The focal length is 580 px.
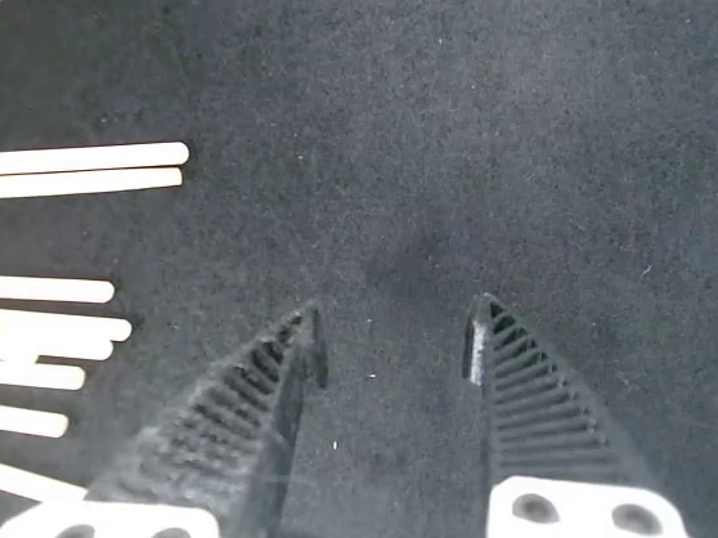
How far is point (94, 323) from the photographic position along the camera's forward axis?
163 millimetres

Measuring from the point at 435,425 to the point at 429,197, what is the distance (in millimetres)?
64

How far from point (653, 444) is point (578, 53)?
11.3 cm

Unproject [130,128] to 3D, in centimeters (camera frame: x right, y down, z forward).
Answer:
(-6.3, -3.9, 16.1)

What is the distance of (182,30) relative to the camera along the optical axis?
0.16 m

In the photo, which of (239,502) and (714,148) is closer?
(239,502)

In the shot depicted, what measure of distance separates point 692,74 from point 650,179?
3.2 cm

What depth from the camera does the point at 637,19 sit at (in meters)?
0.16

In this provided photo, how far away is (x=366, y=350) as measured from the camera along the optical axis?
16.6 cm

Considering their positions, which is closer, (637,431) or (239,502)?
(239,502)

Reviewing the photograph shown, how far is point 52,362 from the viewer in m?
0.17

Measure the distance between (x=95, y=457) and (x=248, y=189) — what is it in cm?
8.5

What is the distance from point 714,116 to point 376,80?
0.10 meters

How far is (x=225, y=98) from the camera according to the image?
0.527 feet

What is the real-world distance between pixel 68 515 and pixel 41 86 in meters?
0.13

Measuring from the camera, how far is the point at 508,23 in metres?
0.16

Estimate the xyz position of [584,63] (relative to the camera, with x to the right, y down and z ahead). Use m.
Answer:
(0.063, -0.057, 0.160)

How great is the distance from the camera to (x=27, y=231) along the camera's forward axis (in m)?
0.16

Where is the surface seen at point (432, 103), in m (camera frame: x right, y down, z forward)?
(0.021, -0.046, 0.161)

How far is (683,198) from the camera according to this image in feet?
0.54
